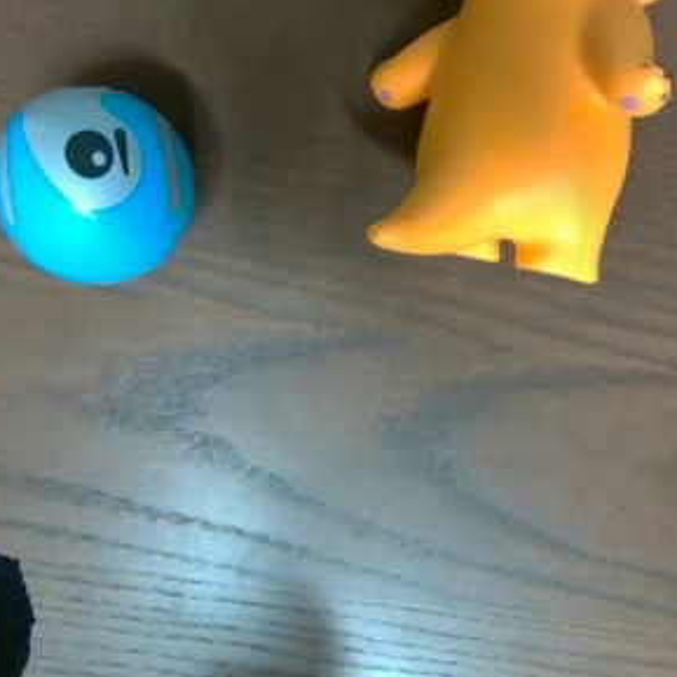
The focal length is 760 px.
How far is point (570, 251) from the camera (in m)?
0.219
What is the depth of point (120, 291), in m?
0.266
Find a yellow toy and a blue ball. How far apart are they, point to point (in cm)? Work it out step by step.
Yellow toy: pixel (535, 73), depth ≈ 20.6 cm
Blue ball: pixel (92, 165), depth ≈ 20.5 cm
Difference in the image plane ≈ 12.2 cm
Depth difference = 20.6 − 20.5 = 0.1 cm
Straight-line distance = √(difference in the image plane² + depth difference²) = √(12.2² + 0.1²) = 12.2 cm
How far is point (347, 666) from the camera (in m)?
0.283
